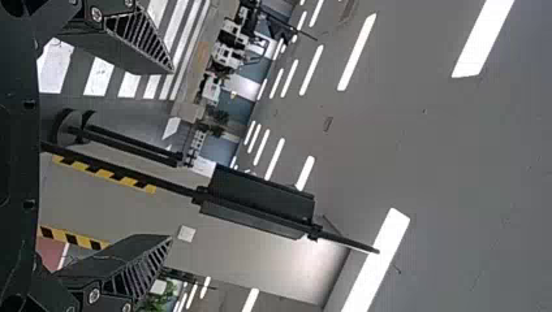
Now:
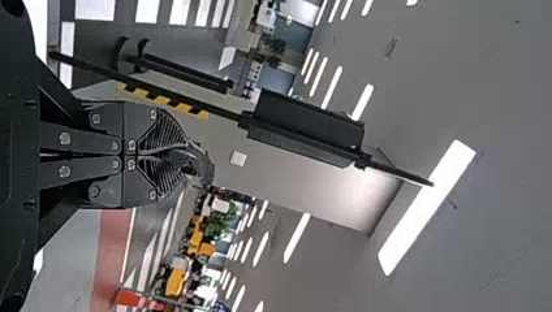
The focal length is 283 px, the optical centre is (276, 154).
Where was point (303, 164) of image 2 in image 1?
[255, 236]
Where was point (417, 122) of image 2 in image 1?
[356, 191]
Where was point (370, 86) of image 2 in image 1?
[311, 157]
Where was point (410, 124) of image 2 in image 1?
[351, 193]
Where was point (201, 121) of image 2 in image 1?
[147, 195]
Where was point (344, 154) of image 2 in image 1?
[297, 226]
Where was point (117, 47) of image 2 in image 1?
[60, 119]
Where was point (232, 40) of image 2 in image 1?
[177, 112]
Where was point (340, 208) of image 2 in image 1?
[292, 281]
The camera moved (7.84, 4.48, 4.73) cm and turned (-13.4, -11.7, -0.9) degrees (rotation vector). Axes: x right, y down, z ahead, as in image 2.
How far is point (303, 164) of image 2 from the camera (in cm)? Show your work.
In image 1: (255, 236)
Lens distortion: small
Corrected for the turn = (255, 236) rotated by (13.4, 11.7, 0.9) degrees = (312, 168)
Disparity in x = 312 − 303 = 9 px, too small to triangulate
Depth by eye ≈ 254.3 cm
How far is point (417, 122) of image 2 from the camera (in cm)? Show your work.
In image 1: (356, 191)
Lens distortion: small
Corrected for the turn = (356, 191) rotated by (13.4, 11.7, 0.9) degrees = (423, 126)
Disparity in x = 423 − 417 = 6 px, too small to triangulate
Depth by eye ≈ 273.7 cm
